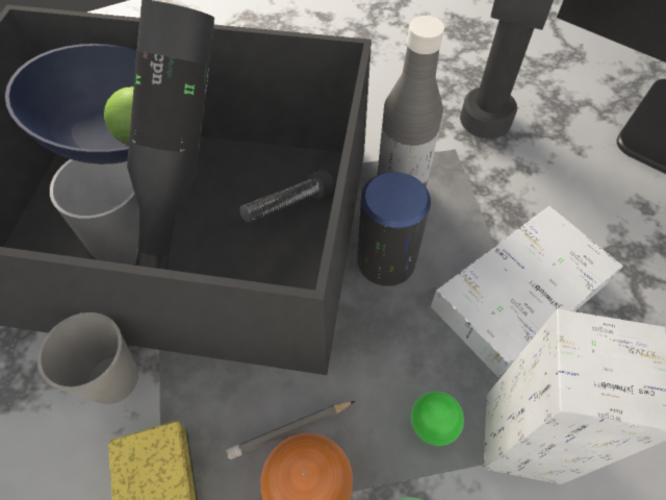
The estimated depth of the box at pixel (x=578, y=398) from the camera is thirty-two centimetres.
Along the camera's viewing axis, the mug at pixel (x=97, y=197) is sixty-one centimetres out.
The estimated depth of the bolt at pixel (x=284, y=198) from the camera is fifty-nine centimetres.
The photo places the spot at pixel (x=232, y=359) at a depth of fifty-four centimetres.
